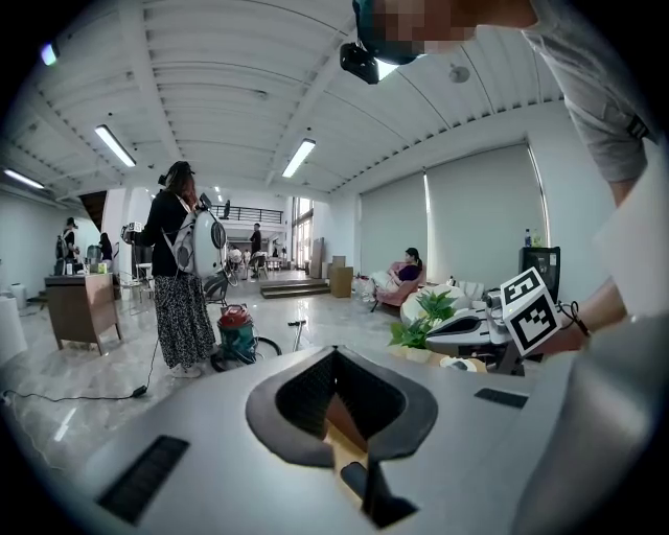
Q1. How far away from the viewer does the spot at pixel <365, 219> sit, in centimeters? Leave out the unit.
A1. 368

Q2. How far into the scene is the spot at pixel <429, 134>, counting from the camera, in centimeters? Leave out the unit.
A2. 181

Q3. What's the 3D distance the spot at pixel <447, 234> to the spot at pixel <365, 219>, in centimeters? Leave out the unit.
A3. 196

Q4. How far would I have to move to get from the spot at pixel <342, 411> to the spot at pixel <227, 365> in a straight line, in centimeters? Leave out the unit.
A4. 126

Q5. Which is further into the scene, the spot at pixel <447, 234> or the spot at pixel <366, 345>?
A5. spot at pixel <447, 234>

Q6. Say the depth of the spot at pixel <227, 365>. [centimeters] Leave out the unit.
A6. 104

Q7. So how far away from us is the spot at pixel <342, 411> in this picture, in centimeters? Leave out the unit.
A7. 29

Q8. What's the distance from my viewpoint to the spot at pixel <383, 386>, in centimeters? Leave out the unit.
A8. 7

